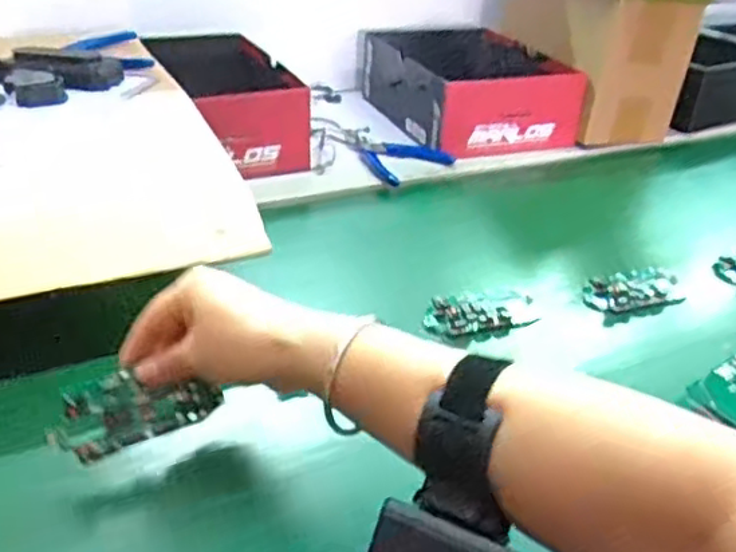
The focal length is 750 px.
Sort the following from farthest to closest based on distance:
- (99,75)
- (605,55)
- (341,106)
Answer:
1. (341,106)
2. (605,55)
3. (99,75)

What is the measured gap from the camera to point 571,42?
33.46 inches

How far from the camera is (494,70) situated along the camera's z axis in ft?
2.850

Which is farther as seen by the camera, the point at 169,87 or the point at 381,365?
the point at 169,87

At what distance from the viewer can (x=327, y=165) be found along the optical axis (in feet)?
2.611

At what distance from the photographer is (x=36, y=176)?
580 mm

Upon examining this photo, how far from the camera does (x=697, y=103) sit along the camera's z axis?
876 mm

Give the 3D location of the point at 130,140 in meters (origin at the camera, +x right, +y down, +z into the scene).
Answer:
(-0.194, -0.111, 0.612)

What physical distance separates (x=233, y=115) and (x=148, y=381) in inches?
15.08

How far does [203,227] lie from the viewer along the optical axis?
55.1 cm

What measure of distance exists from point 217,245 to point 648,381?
0.341 metres

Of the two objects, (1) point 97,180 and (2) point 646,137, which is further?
(2) point 646,137

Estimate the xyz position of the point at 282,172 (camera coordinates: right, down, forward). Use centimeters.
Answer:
(-8.9, -10.7, 77.4)

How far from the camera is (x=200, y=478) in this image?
0.460 m

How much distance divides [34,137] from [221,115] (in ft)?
0.638

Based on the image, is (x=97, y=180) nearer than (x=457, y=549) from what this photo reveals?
No

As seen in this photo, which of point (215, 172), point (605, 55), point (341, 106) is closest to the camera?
point (215, 172)

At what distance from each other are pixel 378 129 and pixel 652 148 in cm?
33.8

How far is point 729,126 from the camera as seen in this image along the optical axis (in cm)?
91.0

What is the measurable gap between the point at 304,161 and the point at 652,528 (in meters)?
0.568

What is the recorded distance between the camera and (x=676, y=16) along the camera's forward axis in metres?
0.792

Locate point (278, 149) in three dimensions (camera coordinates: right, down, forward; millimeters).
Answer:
(-91, -129, 763)

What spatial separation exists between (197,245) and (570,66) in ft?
1.722
